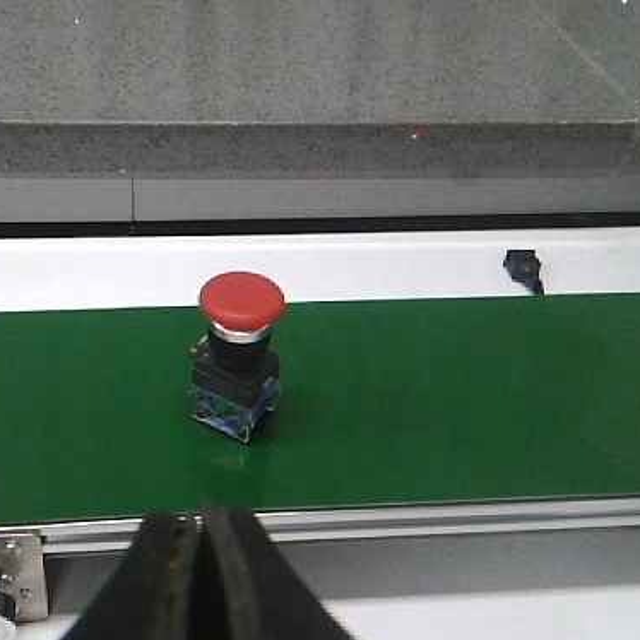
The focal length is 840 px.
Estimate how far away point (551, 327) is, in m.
0.475
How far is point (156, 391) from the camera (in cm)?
42.9
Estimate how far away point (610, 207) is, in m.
0.673
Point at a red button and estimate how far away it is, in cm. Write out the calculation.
Location: (240, 300)
Edge pixels: (201, 301), (284, 301)
Apparent size = 284 - 201 = 83 px
Real size: about 3.6 cm
Depth = focal length * real size / apparent size = 840 * 3.6 / 83 = 36.4 cm
